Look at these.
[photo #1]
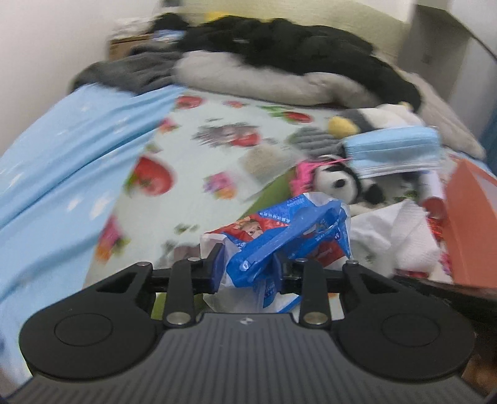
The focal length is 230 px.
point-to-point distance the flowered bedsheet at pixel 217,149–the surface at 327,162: 18.0 centimetres.
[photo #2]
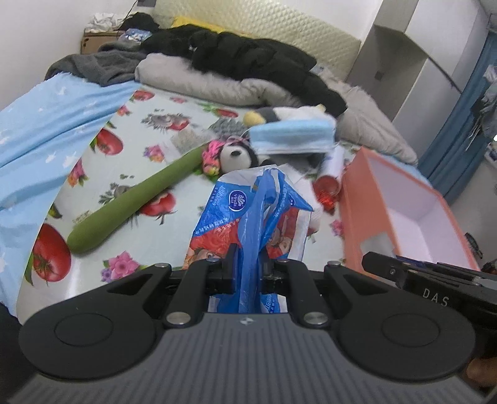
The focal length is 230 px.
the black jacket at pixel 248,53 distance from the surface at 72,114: 60.9 centimetres.
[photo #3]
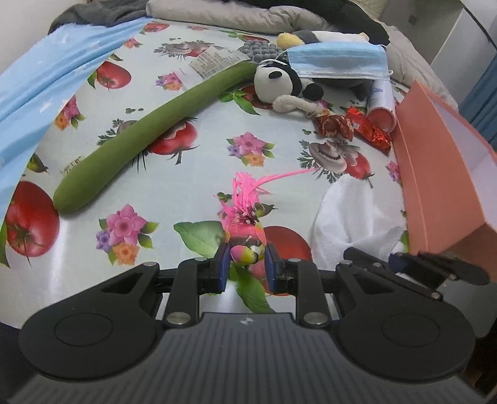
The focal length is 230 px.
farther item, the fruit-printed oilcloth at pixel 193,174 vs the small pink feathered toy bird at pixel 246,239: The fruit-printed oilcloth.
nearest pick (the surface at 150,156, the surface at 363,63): The surface at 150,156.
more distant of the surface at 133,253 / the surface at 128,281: The surface at 133,253.
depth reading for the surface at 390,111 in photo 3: 33.7 centimetres.
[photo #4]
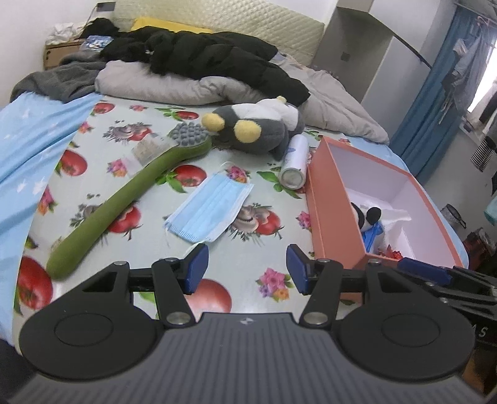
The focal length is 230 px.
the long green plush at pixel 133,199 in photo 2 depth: 30.5 centimetres.
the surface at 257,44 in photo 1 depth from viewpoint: 54.1 centimetres.
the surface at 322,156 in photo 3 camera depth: 30.2 centimetres.
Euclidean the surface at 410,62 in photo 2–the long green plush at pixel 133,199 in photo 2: 238.2 centimetres.
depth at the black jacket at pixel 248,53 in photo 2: 71.9 centimetres.
